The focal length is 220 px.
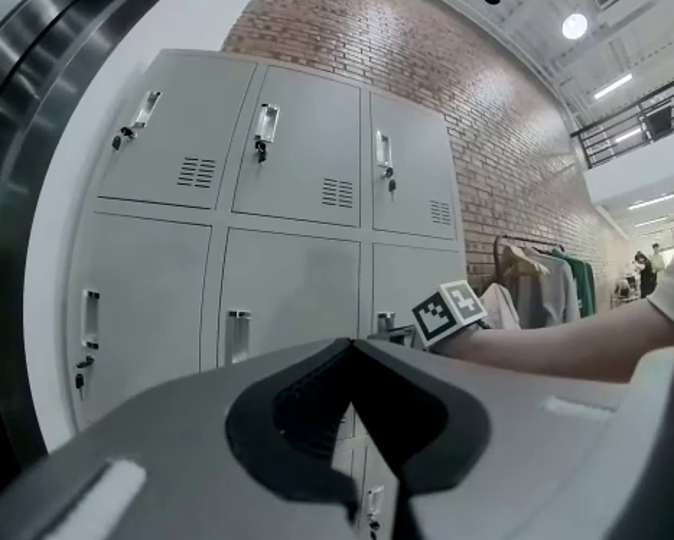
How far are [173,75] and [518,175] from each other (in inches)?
86.63

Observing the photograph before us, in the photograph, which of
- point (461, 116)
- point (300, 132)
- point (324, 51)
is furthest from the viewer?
point (461, 116)

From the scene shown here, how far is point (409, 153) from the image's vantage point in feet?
1.64

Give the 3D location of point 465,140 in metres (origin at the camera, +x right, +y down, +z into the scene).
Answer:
(0.877, -0.857, 1.179)

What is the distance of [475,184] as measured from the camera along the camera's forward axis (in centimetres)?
118.9

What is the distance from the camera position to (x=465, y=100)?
1.21 meters

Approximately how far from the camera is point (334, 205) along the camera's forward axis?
42.5 cm

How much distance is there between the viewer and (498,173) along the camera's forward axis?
1.28m

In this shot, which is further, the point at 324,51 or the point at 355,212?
the point at 324,51

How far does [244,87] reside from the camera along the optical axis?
36.6 centimetres

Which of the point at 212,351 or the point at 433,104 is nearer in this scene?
the point at 212,351

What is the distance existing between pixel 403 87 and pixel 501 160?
3.151ft

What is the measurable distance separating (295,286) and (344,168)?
0.887 ft

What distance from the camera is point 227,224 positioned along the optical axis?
0.35 m

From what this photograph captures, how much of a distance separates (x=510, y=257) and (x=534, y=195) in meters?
1.22

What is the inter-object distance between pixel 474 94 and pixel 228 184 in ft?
6.72

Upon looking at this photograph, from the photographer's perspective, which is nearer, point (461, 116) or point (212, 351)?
point (212, 351)

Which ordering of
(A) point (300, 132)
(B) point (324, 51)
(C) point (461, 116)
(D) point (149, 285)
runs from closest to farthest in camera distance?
(D) point (149, 285), (A) point (300, 132), (B) point (324, 51), (C) point (461, 116)

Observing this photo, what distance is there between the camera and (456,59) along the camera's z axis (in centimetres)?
122.9

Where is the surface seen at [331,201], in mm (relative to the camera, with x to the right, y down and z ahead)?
(-12, -138, 424)

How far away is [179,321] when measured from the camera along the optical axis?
31.7 centimetres

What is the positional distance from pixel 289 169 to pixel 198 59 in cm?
37.9

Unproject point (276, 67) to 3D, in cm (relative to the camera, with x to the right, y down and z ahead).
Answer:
(-15.6, -49.2, 39.0)
